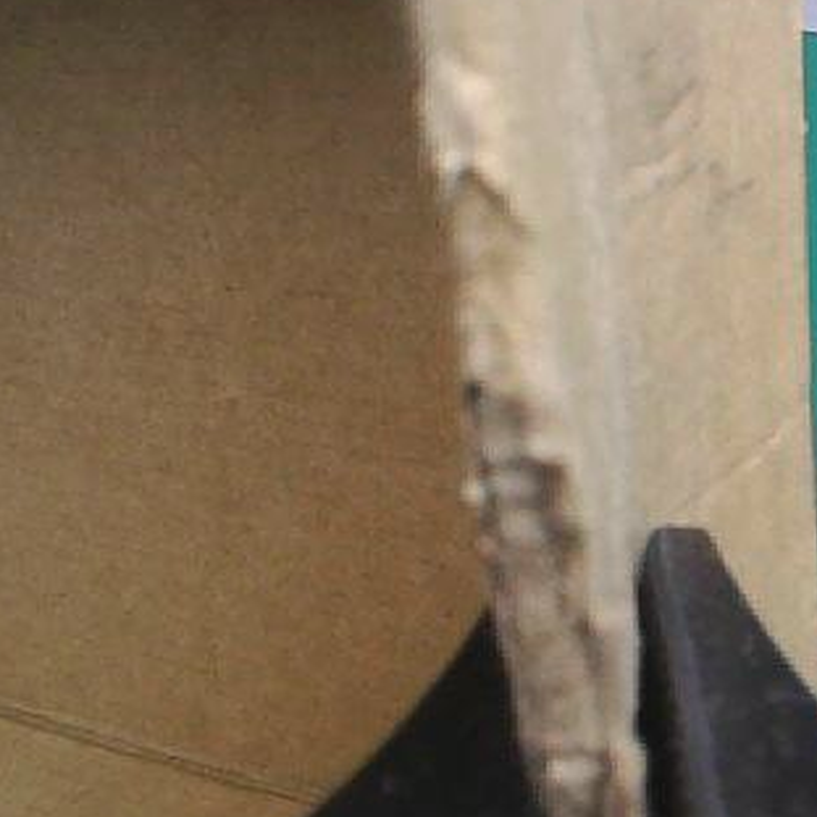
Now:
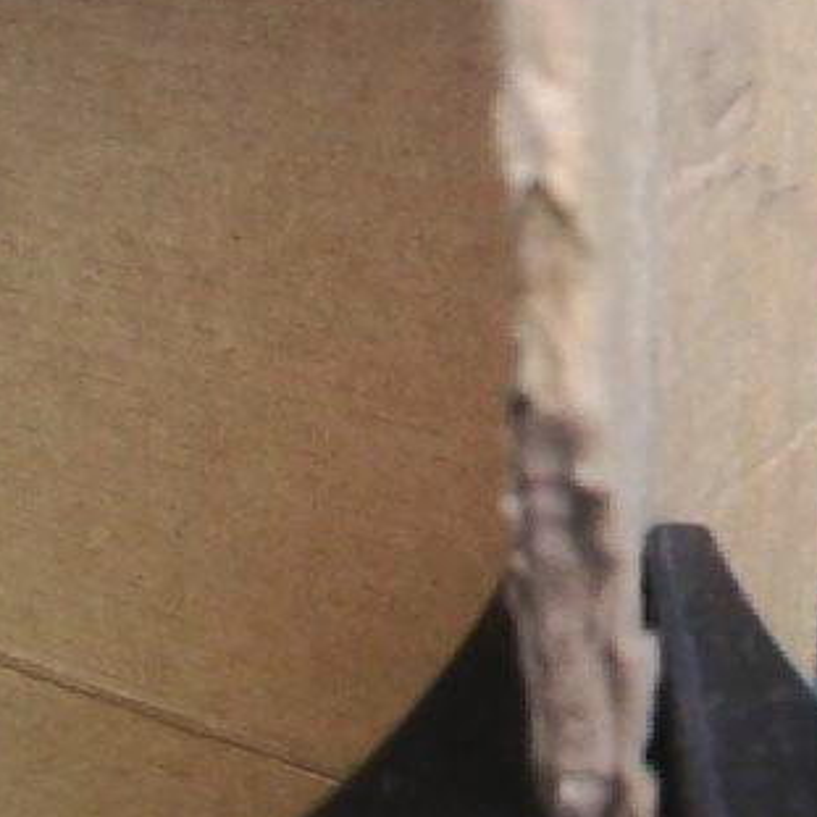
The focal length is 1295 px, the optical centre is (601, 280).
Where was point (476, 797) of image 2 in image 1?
on the gripper
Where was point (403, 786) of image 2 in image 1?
on the gripper
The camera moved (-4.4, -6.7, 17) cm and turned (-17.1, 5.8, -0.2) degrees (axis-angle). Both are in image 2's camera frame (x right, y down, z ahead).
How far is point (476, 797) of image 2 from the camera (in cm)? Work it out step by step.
Same point in image 1: it moves with the camera, so can't triangulate
Estimated depth ~ 7.6 cm
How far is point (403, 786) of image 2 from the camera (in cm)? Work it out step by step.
Same point in image 1: it moves with the camera, so can't triangulate
Estimated depth ~ 7.7 cm
